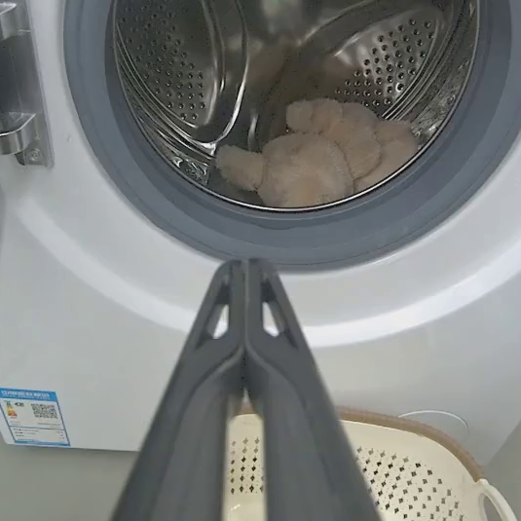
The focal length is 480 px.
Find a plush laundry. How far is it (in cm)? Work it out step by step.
Location: (315, 162)
Endpoints: (242, 189), (381, 120)
Size in pixels = √((381 − 242)² + (189 − 120)²) = 155 px
True size ≈ 22.0 cm
Depth = focal length × true size ÷ size in pixels = 480 × 22.0 ÷ 155 = 68.1 cm
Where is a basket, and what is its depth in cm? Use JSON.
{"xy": [421, 492], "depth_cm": 52.9}
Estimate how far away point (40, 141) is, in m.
0.36
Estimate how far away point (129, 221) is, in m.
0.41
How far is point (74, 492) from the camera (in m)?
0.57
